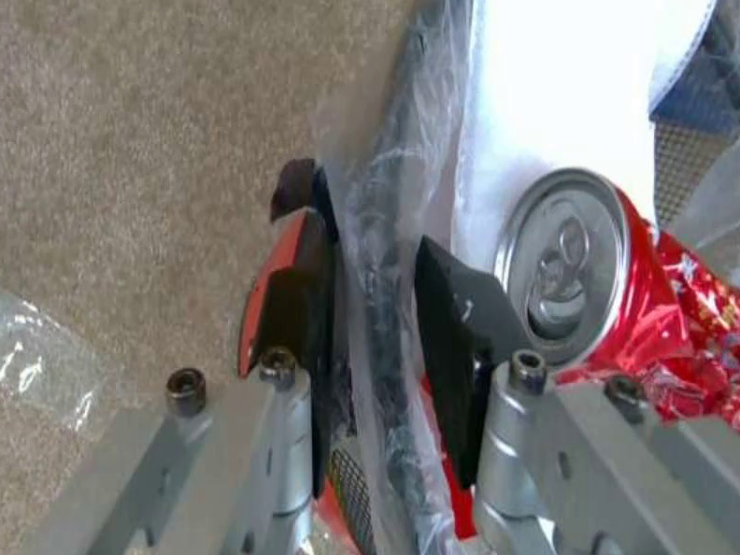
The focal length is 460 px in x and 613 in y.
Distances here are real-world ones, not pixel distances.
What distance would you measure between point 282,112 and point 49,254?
0.595 ft

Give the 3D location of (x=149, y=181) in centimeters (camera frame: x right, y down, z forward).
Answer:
(-15.4, -5.0, 30.7)

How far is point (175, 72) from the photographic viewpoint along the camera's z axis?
325 millimetres

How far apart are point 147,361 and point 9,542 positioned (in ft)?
0.339

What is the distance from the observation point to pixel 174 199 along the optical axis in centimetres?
31.4

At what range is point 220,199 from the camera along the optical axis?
0.330 m

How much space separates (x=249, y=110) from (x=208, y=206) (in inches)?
2.66

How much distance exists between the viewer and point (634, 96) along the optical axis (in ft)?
0.537

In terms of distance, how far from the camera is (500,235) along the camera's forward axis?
14.7cm

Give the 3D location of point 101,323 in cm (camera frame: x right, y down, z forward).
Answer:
(-17.3, 2.2, 28.3)

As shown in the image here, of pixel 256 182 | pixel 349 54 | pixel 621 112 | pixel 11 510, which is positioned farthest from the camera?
pixel 349 54

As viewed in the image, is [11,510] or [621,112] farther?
[11,510]

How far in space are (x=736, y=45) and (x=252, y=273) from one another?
27.9 centimetres

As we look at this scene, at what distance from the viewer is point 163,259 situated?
306 mm

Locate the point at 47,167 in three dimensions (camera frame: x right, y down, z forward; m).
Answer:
(-0.208, -0.053, 0.279)

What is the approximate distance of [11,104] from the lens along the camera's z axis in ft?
0.897

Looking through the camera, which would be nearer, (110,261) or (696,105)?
(696,105)

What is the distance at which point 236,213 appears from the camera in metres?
0.334

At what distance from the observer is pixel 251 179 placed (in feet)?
1.125

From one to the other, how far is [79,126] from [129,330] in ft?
0.354

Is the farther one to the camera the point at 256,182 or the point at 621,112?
the point at 256,182

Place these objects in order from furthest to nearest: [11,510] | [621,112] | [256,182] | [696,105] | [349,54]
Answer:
[349,54], [256,182], [11,510], [696,105], [621,112]

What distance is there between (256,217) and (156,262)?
76 mm
